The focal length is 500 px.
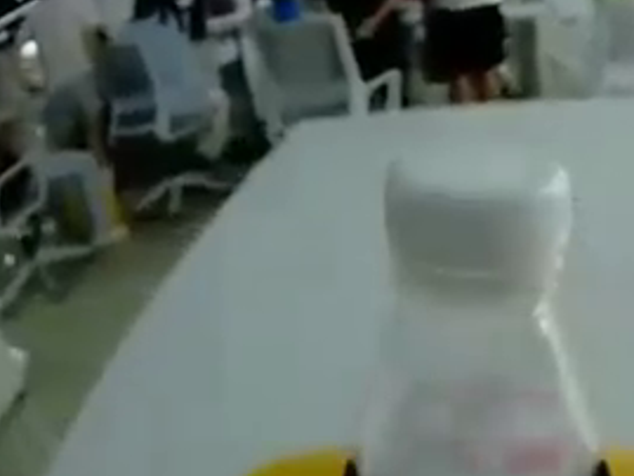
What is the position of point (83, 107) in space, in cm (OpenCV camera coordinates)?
(-133.3, -68.4, 249.0)

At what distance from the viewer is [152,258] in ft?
8.153

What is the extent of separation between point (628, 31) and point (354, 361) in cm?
192.3

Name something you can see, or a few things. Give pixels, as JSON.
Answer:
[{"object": "water bottle", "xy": [470, 394]}]

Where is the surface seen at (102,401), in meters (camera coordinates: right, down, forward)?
(-0.174, 0.121, 0.350)

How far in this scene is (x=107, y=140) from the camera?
2.624m

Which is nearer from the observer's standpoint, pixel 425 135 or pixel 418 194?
pixel 418 194

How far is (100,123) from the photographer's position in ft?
8.464

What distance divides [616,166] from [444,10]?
6.353 ft

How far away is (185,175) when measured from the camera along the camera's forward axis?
2.777 m

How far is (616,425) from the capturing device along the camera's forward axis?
22.3cm

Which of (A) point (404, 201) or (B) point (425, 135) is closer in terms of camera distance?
(A) point (404, 201)

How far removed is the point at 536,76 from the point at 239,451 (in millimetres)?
2690

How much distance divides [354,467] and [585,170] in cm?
52.2

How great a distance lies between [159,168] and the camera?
2720mm

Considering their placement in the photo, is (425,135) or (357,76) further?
(357,76)

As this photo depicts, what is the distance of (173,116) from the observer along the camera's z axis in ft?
8.126

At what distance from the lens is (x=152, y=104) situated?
240.7 cm
